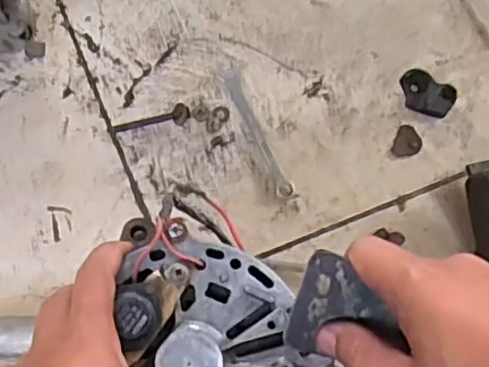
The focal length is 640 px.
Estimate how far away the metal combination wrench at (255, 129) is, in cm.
63.9
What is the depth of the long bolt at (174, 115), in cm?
62.8
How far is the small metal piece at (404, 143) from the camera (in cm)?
63.2
